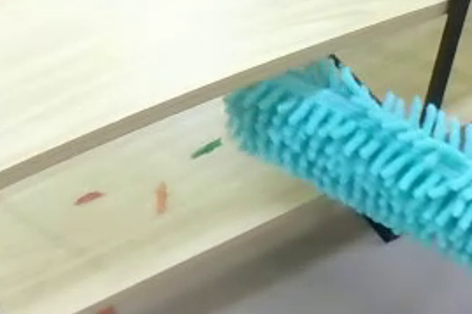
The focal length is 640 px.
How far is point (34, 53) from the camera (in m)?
0.400
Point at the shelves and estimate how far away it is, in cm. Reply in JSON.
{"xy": [164, 16], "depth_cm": 42.2}
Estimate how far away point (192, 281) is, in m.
0.691
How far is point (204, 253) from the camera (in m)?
0.530
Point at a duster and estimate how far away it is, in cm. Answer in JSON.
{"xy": [404, 165], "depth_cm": 43.2}
